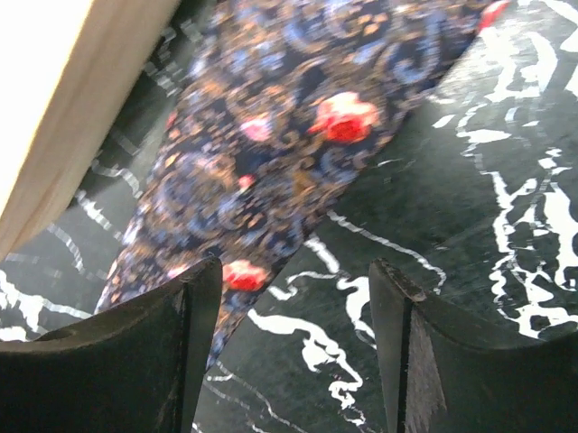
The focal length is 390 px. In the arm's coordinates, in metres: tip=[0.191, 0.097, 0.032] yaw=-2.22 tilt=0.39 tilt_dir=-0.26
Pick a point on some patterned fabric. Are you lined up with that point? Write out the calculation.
Patterned fabric: pixel (314, 69)
Going straight down, the gripper lands at: (303, 235)
Gap right in the image: about 0.004 m
Gap up in the image: about 0.067 m
Image right, in the arm's axes = (cos(yaw), sin(yaw)) = (cos(-2.22), sin(-2.22)) = (-0.605, -0.797)
Image up, in the arm's axes = (-sin(yaw), cos(yaw)) = (0.797, -0.605)
Move = gap right * image right + gap up * image up = 0.004 * (-0.605, -0.797) + 0.067 * (0.797, -0.605) = (0.051, -0.044) m
Goal = tip + move = (0.191, 0.097) + (0.051, -0.044) = (0.242, 0.053) m
Length of the move = sqrt(0.051^2 + (-0.044)^2) = 0.067 m
Lined up (within 0.02 m)? 0.067 >= 0.02, so no
